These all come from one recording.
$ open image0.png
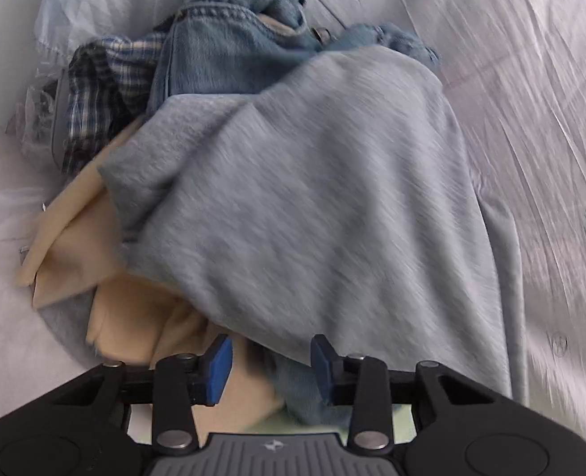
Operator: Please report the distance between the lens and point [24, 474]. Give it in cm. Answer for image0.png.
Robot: 3.3
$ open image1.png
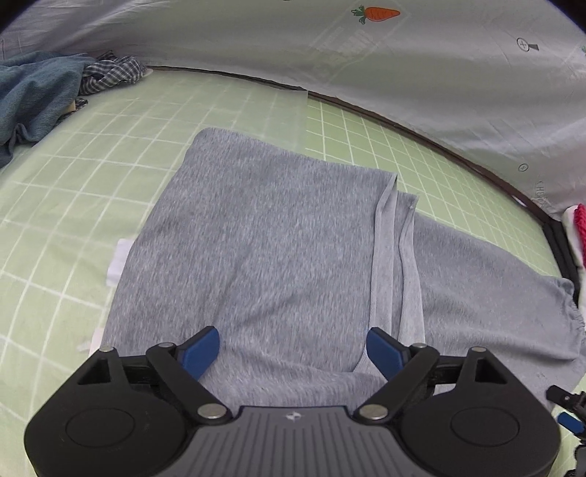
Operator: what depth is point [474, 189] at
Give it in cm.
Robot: 41.9
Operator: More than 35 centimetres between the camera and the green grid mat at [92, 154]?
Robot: no
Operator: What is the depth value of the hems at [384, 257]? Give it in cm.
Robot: 20.8
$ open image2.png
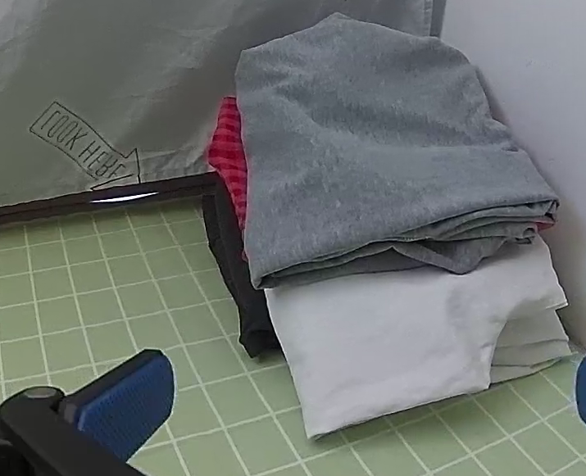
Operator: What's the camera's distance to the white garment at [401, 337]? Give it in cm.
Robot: 42.2
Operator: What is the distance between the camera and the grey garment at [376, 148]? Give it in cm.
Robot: 47.5
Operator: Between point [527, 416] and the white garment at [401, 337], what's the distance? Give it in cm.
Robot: 13.2
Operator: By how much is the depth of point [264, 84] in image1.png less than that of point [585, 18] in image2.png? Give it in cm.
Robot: 6.9
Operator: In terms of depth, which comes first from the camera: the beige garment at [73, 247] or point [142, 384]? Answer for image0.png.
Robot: point [142, 384]
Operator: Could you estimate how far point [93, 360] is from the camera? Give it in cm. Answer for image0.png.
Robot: 19.3
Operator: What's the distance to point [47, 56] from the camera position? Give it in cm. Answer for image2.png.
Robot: 50.2
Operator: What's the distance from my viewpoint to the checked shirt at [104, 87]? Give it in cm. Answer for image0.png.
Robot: 17.9
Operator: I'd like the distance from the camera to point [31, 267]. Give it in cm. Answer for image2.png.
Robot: 55.3
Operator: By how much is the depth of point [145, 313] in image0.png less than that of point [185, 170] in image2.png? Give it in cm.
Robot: 43.0
